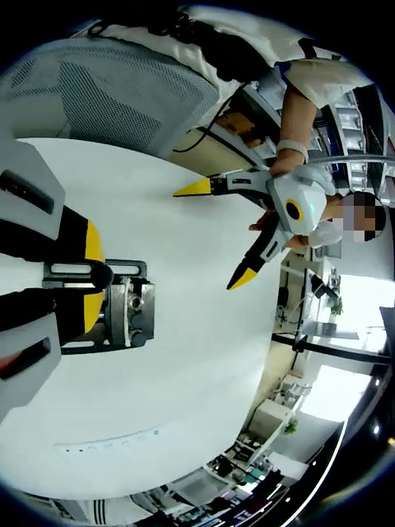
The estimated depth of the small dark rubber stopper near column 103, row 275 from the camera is 5 inches.
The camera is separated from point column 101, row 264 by 5 inches.
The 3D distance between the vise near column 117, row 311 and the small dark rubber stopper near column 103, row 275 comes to 4 inches.
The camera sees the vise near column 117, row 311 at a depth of 8 inches.
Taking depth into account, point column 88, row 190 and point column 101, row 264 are 6 inches apart.
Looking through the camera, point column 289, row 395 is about 114 inches away.
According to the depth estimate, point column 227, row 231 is 15 inches from the camera.
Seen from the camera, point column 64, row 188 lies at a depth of 7 inches.
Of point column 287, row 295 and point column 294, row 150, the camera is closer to point column 294, row 150.
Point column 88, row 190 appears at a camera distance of 8 inches.
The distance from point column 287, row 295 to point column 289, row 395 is 122 inches.
